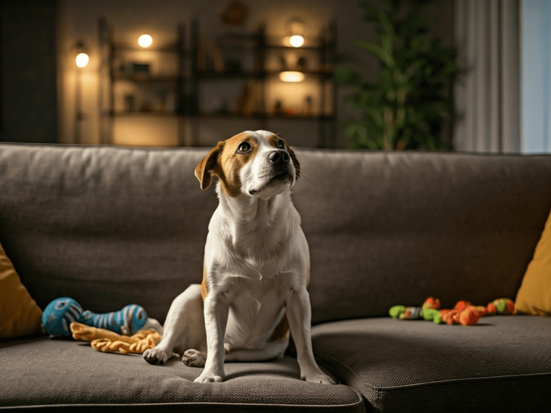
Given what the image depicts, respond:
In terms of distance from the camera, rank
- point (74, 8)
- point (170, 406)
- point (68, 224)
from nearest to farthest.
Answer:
point (170, 406), point (68, 224), point (74, 8)

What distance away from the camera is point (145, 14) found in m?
5.57

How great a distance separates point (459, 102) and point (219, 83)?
2.57 meters

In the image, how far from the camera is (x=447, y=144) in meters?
5.07

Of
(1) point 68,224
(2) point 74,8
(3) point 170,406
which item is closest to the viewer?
(3) point 170,406

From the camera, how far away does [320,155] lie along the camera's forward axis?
191cm

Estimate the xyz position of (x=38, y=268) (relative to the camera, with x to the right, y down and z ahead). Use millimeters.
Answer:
(-765, 199, 1672)

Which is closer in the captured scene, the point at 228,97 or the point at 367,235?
the point at 367,235

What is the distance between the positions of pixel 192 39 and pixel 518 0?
330 centimetres

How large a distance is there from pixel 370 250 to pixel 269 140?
663 millimetres

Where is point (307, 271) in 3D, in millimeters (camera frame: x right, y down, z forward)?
(85, 172, 1375)

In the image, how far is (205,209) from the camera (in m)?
1.75

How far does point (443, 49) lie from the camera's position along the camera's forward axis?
4288mm

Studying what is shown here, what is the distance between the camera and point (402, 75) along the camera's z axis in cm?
416

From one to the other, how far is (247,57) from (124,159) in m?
4.19

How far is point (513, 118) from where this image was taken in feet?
11.9

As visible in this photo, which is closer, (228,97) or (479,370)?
(479,370)

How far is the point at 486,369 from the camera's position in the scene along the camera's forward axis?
1.22 meters

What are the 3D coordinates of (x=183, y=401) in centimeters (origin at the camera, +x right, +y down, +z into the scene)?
(-19, 41, 108)

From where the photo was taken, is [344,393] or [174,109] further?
[174,109]

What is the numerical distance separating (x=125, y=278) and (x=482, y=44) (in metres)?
3.40

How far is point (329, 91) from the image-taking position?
574 centimetres

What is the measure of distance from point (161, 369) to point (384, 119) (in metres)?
3.51
